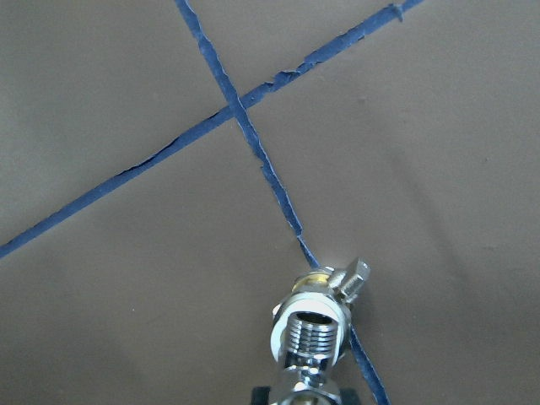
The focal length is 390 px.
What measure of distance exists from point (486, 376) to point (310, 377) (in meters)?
0.16

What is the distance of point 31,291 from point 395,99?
1.135 ft

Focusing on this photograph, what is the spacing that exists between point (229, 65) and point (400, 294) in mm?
204

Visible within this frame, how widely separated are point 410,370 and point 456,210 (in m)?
0.12

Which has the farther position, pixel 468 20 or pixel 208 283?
pixel 208 283

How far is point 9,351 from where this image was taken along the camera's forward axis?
0.36 m

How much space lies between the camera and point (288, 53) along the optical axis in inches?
10.94

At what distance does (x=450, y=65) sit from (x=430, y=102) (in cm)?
2.6

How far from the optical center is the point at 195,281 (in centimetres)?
30.8

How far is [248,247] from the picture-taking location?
0.29 meters

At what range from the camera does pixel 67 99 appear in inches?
12.93

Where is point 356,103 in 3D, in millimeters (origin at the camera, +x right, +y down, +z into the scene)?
(59, -67, 268)

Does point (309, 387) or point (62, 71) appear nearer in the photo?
point (309, 387)

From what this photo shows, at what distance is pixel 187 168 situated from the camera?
30.3 centimetres

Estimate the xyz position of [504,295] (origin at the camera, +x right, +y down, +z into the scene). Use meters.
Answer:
(0.151, 0.061, 0.251)

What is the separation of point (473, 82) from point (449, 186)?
68 millimetres

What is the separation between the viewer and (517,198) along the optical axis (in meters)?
0.25

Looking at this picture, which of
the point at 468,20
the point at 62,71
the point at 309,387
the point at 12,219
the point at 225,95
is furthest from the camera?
the point at 12,219

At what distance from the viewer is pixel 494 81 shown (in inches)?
9.67

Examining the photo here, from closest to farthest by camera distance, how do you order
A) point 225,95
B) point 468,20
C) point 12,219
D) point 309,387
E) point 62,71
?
point 309,387 → point 468,20 → point 225,95 → point 62,71 → point 12,219

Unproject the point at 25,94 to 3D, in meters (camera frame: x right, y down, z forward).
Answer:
(-0.214, -0.094, 0.340)

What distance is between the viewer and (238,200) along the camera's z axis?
0.29 meters

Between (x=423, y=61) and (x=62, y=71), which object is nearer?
(x=423, y=61)
